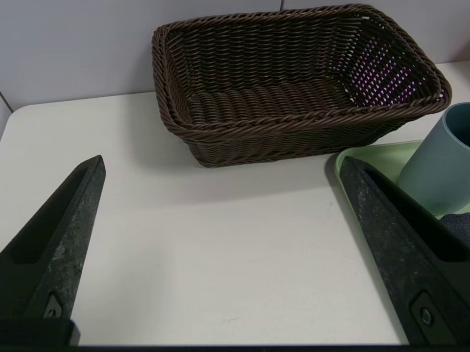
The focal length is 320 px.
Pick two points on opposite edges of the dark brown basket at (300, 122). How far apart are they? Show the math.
True size ≈ 29.6 cm
Opposite edges: (156, 97), (437, 68)
Size in the image = √((437 - 156)² + (97 - 68)²) = 282 px
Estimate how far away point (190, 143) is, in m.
0.311
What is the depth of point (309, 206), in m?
0.351
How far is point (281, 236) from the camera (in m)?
0.331
